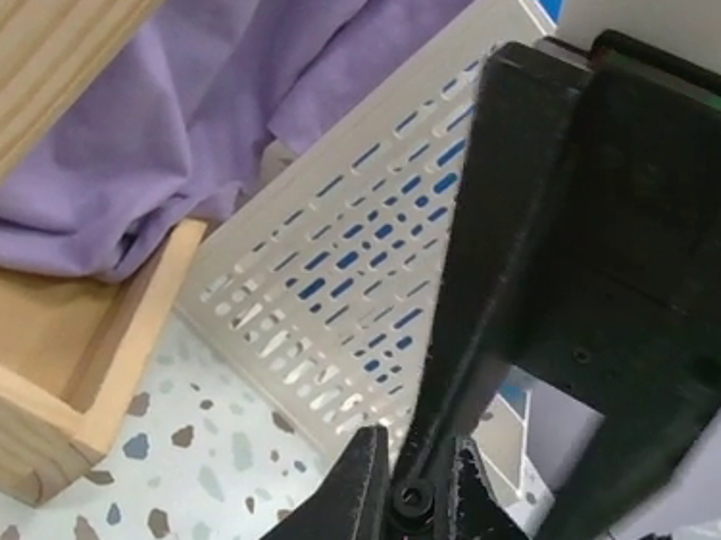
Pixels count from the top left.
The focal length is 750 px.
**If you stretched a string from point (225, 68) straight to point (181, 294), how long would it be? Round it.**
About 0.14 meters.

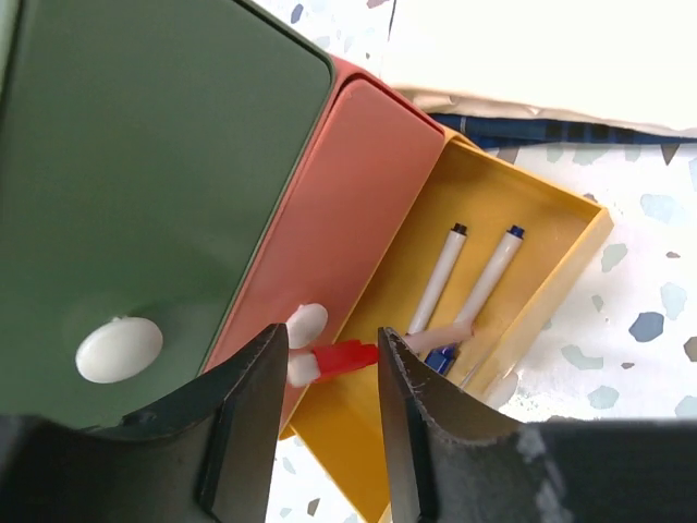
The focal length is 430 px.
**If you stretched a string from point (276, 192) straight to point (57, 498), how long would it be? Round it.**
About 0.10 meters.

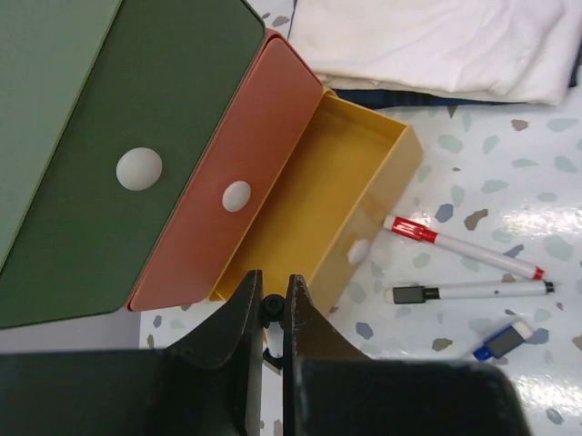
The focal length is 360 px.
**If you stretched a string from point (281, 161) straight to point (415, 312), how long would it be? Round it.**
About 0.16 meters.

